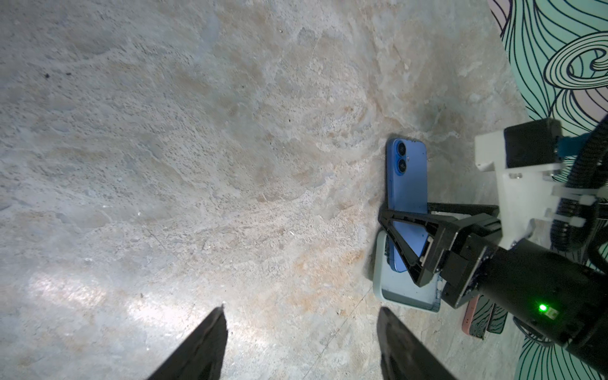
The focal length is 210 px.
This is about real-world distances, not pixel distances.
straight-line distance the spot at (x=59, y=60) to the spot at (x=318, y=225) = 20.6 centimeters.
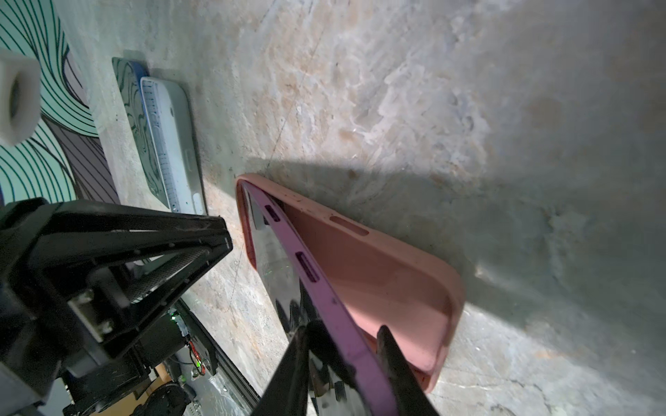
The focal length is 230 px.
straight-line distance the spot at (x=212, y=300) to the spot at (x=287, y=140) = 26.8 centimeters.
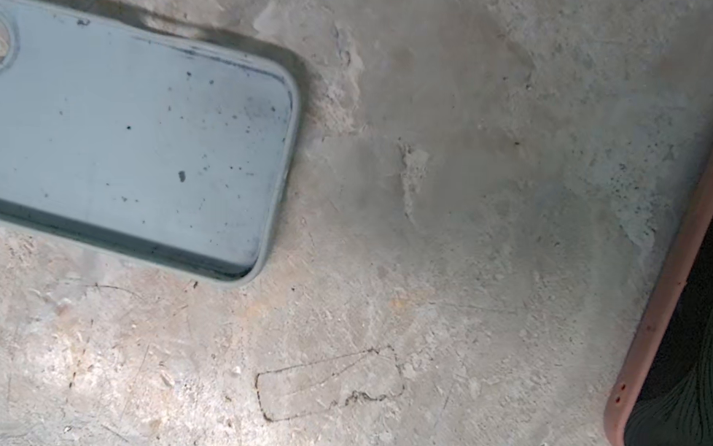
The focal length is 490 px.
straight-line distance the spot at (x=106, y=84) to the spot at (x=357, y=367) = 13.3 centimeters.
